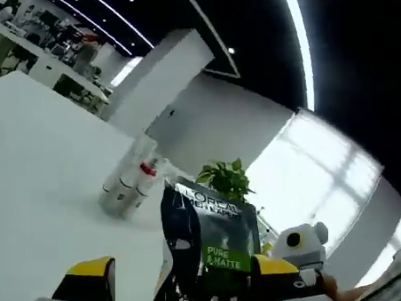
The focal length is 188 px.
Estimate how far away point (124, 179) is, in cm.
37.8
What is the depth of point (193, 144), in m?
3.215
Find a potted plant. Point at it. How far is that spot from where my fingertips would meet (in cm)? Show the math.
Where the fingertips would meet: pixel (177, 245), depth ≈ 12.4 cm
Potted plant: pixel (225, 181), depth ≈ 114.6 cm
Forward = object depth − fingertip depth = 114.6 − 12.4 = 102.2 cm
Right of the fingertips ≈ 28.3 cm
Down from the fingertips ≈ 0.0 cm
Straight-line distance = √(forward² + right² + down²) = √(102.2² + 28.3² + 0.0²) = 106.0 cm
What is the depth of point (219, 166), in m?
1.276
